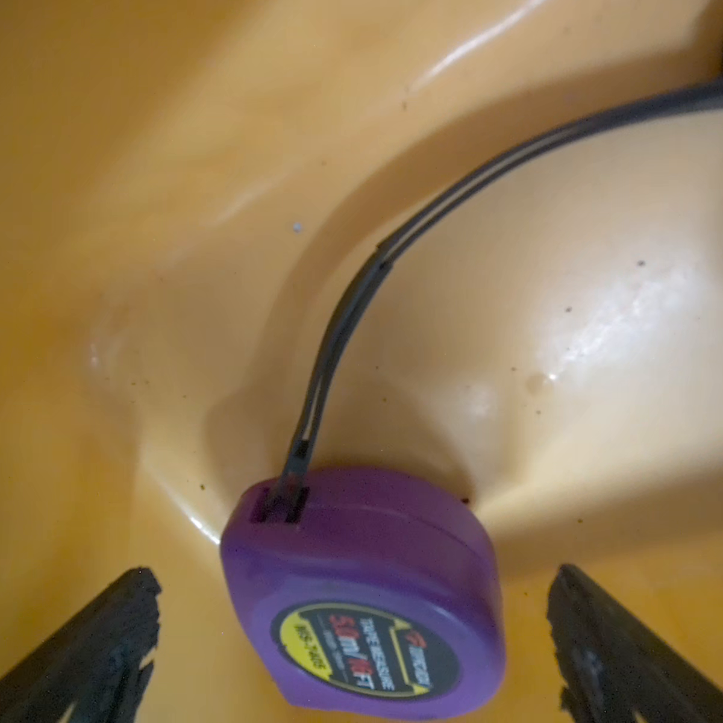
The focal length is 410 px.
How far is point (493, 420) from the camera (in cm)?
9.9
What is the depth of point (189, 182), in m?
0.082
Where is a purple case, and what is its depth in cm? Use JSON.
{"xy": [366, 588], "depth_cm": 8.8}
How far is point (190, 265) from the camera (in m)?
0.090
